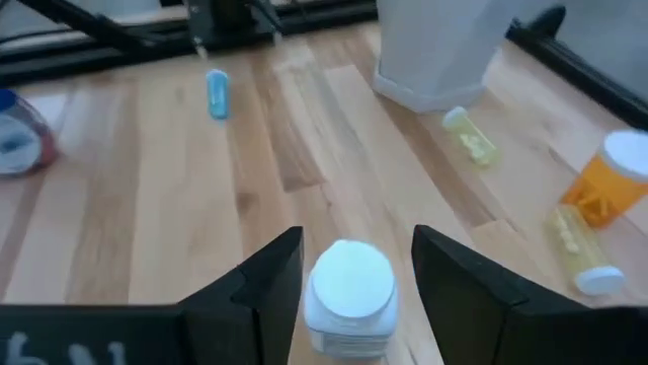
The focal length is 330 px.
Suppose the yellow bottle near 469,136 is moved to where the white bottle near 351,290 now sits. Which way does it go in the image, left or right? left
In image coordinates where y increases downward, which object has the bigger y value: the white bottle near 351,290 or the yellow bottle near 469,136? the white bottle
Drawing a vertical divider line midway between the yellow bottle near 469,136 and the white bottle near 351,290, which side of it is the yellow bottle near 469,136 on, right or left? right
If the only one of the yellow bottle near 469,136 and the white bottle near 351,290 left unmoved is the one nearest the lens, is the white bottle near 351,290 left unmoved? yes
